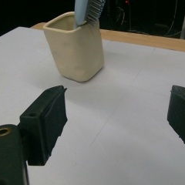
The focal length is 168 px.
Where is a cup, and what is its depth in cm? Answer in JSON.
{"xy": [76, 46], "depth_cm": 27.4}
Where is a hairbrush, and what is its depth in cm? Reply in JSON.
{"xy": [86, 9], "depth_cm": 23.9}
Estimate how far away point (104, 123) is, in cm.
25.5
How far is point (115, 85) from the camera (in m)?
0.32
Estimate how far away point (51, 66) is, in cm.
39.2
